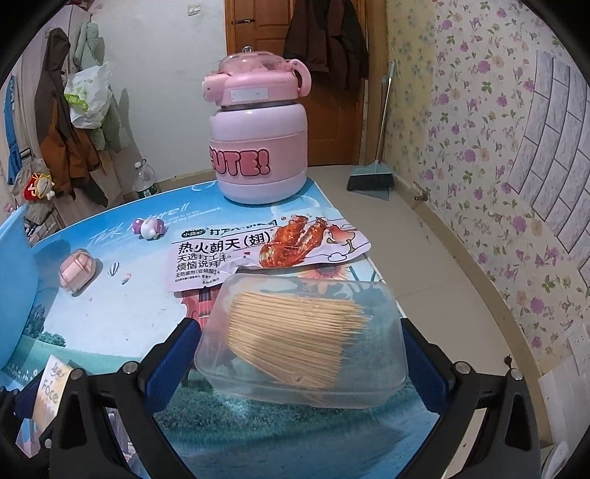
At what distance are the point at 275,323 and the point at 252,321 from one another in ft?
0.04

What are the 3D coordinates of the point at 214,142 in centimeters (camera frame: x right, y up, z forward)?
(-7.8, 10.6, 18.8)

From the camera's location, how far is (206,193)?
260mm

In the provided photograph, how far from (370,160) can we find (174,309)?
1.61 meters

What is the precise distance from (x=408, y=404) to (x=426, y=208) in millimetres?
1216

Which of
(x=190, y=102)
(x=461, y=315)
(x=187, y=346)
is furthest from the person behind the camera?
(x=190, y=102)

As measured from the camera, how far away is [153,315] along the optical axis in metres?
0.13

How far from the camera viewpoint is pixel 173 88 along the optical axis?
98.4 cm

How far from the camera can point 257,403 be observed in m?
0.09

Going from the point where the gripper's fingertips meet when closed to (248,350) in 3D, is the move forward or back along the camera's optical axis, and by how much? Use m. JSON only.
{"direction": "back", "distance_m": 0.028}

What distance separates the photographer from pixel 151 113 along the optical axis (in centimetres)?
104.8

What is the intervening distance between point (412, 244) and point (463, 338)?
51.7cm

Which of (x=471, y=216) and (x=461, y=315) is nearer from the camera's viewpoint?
(x=461, y=315)

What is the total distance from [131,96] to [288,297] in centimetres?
169.6

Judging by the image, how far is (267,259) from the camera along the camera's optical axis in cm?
15.5

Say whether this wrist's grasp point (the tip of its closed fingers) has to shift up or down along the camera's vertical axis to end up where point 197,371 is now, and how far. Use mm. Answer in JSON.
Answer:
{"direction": "down", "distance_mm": 30}

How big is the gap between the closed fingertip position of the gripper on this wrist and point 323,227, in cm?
7.7

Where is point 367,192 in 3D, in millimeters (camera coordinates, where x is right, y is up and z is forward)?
(443, 373, 1315)

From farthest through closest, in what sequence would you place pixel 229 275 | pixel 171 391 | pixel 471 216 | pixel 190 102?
pixel 190 102 → pixel 471 216 → pixel 229 275 → pixel 171 391

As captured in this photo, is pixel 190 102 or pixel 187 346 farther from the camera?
pixel 190 102

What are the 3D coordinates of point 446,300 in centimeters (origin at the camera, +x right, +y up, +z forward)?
(60.8, -19.3, 75.1)

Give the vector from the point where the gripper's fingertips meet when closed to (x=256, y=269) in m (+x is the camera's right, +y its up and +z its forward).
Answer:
(-0.029, 0.025, 0.028)

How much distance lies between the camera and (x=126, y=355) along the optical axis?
0.11 meters

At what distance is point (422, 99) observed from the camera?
848 mm

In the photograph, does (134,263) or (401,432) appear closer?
(401,432)

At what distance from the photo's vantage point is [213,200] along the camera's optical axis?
24.3cm

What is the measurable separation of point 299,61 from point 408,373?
0.790ft
